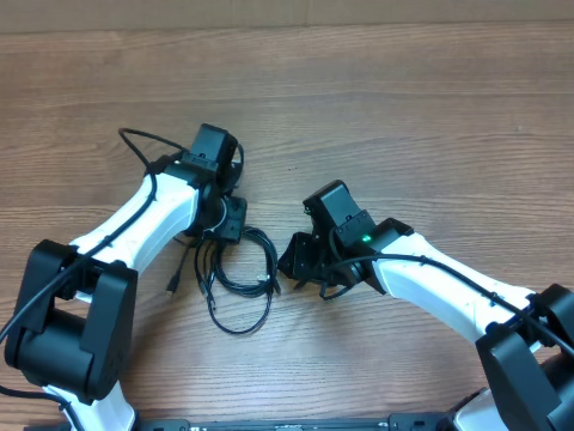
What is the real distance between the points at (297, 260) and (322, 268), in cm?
3.9
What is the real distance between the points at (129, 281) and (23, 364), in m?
0.123
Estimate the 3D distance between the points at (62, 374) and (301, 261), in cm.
39.9
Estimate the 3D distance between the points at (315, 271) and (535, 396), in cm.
38.0
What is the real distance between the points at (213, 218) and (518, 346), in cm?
43.6
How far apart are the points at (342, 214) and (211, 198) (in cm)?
16.7
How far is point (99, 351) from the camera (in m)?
0.461
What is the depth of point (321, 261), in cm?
76.3
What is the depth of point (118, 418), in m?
0.646
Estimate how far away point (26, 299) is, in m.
0.469
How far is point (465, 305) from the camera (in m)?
0.497
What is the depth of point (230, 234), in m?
0.809
